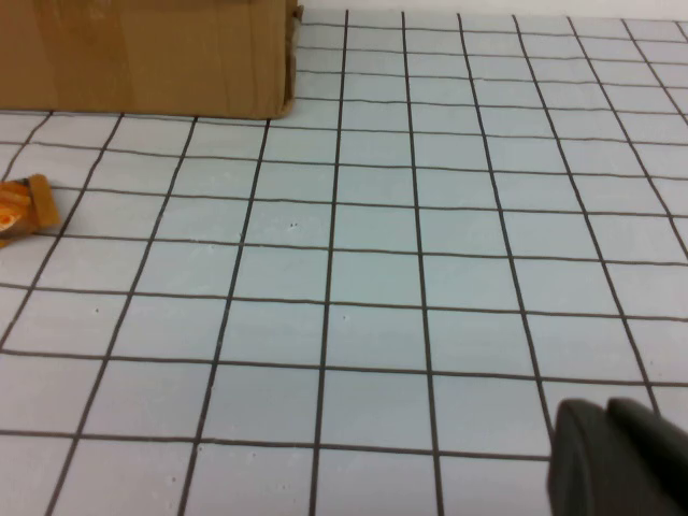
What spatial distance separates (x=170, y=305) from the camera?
1.032 ft

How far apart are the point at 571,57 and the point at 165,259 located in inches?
14.16

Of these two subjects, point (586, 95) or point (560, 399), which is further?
point (586, 95)

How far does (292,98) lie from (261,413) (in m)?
0.238

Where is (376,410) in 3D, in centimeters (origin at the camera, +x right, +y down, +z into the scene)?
(1.5, 5.8, 27.6)

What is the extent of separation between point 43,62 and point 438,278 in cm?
27.6

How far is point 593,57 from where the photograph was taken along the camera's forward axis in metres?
0.513

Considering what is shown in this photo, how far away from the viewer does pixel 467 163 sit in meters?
0.407

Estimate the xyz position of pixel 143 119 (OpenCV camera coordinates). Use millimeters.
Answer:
(-129, -100, 428)

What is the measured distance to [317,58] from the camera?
1.631 ft

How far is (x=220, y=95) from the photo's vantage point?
420 millimetres

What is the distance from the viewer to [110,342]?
0.976 ft

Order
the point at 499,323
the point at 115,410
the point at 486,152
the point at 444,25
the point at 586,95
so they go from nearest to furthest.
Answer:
the point at 115,410, the point at 499,323, the point at 486,152, the point at 586,95, the point at 444,25

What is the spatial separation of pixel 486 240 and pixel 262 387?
0.151 m

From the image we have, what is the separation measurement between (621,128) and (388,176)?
17.1 centimetres

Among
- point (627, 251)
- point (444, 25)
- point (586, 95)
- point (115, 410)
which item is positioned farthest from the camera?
point (444, 25)

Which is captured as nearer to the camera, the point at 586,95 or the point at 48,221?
the point at 48,221

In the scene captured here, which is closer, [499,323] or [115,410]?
[115,410]

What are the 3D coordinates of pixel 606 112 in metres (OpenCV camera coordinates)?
(0.184, -0.111, 0.456)

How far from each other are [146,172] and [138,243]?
2.46 inches

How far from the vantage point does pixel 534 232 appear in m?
0.362

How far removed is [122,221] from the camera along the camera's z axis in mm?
356

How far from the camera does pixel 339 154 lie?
0.410m
